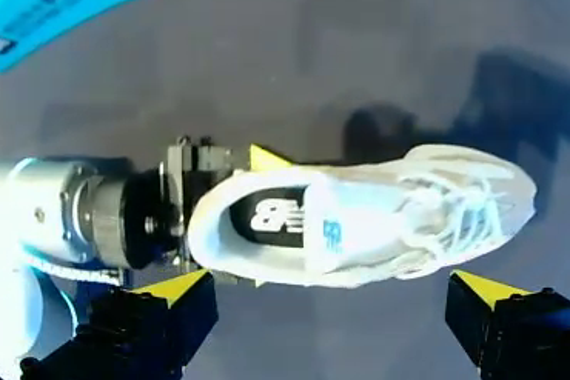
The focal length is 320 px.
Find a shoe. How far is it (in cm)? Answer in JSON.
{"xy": [425, 211], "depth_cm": 21.7}
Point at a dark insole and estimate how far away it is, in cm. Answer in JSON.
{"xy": [268, 217], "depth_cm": 26.7}
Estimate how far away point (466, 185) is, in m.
0.22
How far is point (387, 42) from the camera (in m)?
0.30
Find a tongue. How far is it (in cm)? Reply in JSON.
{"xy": [350, 222], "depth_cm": 20.6}
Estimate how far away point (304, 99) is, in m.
0.30
